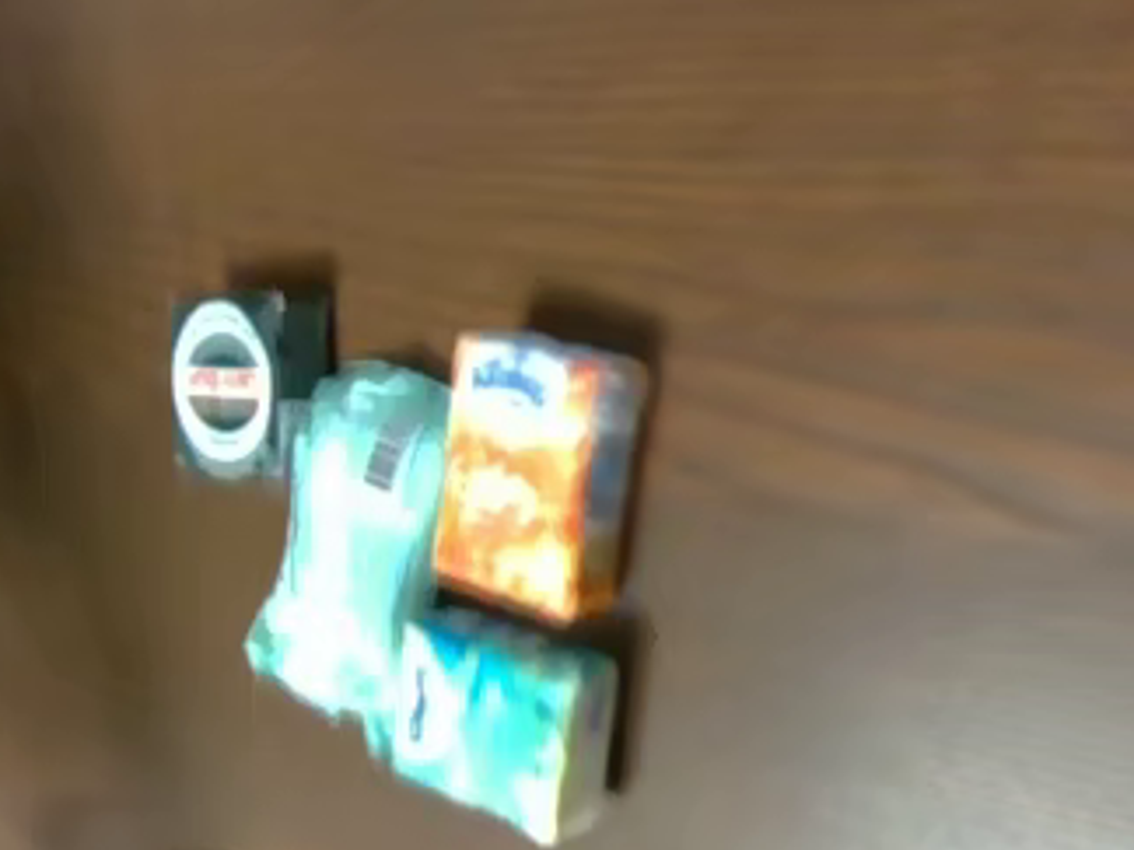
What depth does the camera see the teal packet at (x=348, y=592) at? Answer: 0.362 m.
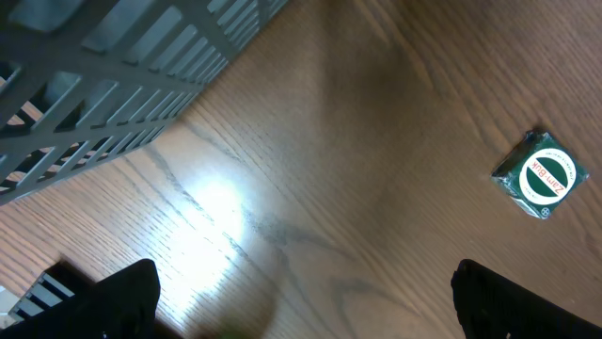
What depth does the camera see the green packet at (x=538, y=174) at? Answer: 0.301 m.
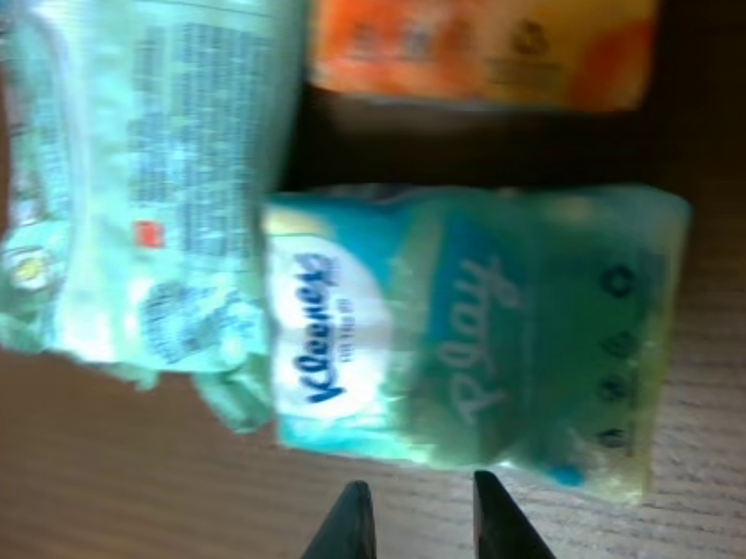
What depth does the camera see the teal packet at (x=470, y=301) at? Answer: 0.097 m.
